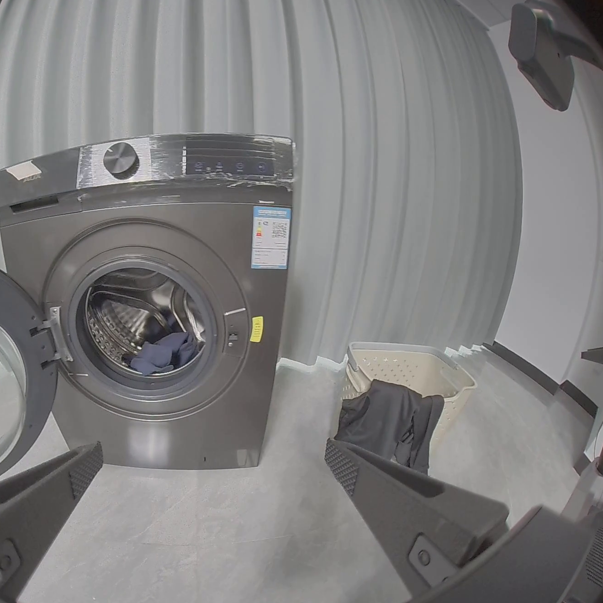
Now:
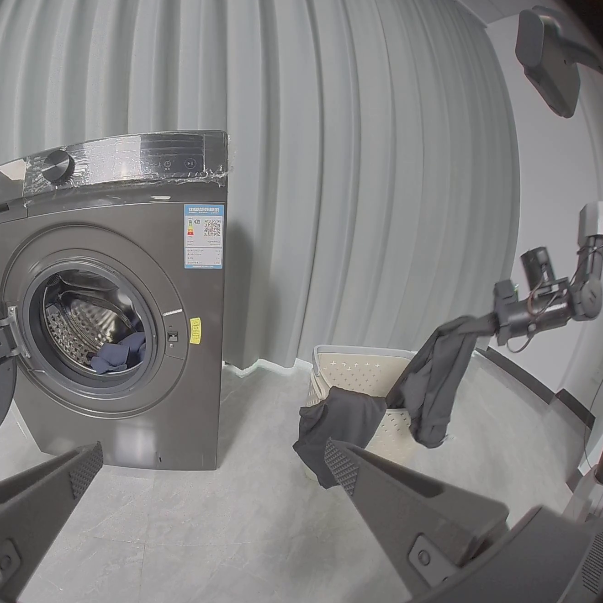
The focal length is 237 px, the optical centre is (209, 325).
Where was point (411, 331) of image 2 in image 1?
[425, 328]
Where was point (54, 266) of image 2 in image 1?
[111, 264]
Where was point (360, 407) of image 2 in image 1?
[399, 398]
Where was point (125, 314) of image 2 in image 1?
[161, 314]
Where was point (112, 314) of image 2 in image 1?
[145, 313]
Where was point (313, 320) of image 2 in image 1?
[334, 318]
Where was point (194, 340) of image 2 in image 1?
[255, 338]
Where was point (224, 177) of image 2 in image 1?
[293, 182]
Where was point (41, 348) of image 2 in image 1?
[85, 351]
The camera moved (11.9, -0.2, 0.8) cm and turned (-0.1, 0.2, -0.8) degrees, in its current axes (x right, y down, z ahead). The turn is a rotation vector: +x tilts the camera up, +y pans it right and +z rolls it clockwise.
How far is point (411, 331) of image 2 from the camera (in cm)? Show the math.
Same point in image 1: (425, 328)
Lens distortion: too large to triangulate
Depth by eye ≈ 113.5 cm
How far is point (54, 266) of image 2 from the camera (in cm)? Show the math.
Same point in image 1: (111, 264)
Lens distortion: too large to triangulate
Depth by eye ≈ 40.7 cm
